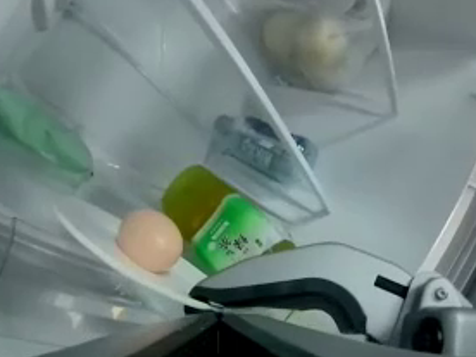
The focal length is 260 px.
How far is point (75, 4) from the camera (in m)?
0.298
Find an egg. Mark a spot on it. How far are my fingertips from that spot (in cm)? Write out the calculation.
Where the fingertips would meet: at (240, 302), depth ≈ 11.0 cm
Egg: at (150, 242), depth ≈ 16.5 cm
Forward = object depth - fingertip depth = 16.5 - 11.0 = 5.5 cm
Right of the fingertips ≈ -5.5 cm
Down from the fingertips ≈ -1.4 cm
Straight-line distance = √(forward² + right² + down²) = √(5.5² + (-5.5)² + (-1.4)²) = 7.9 cm
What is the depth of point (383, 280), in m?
0.109
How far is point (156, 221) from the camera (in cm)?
17.4
